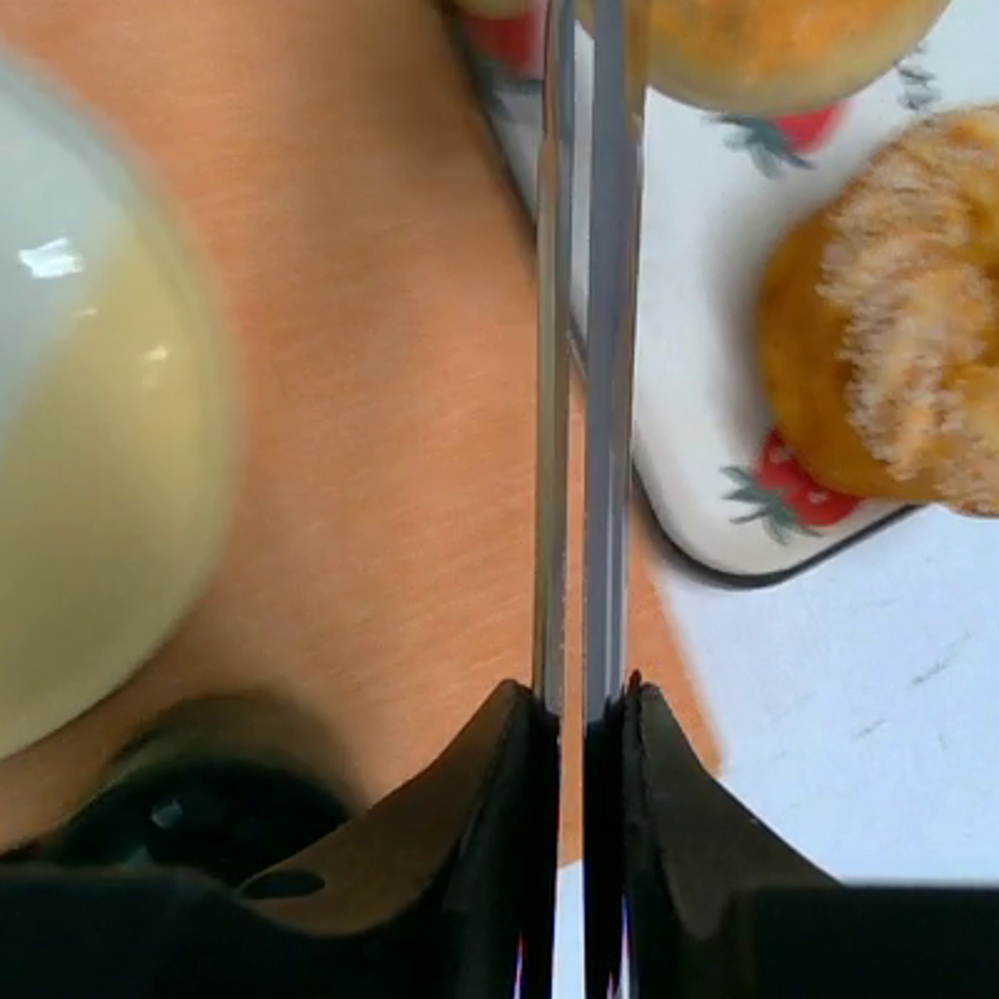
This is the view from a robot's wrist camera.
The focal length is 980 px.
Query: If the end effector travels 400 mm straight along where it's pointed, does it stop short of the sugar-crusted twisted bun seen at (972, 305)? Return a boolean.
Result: false
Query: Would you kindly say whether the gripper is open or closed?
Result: Nearly closed, with a narrow gap
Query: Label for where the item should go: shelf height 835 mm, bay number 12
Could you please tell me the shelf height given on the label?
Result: 835 mm
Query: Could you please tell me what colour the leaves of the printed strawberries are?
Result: Greyish green
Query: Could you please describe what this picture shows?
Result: A gripper with two long metal fingers is held over a wooden-looking surface, with baked goods on a strawberry-patterned tray to the right, a pale rounded dish on the left and a dark round object below it.
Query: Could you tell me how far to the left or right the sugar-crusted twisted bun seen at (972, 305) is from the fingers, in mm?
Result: right by 115 mm
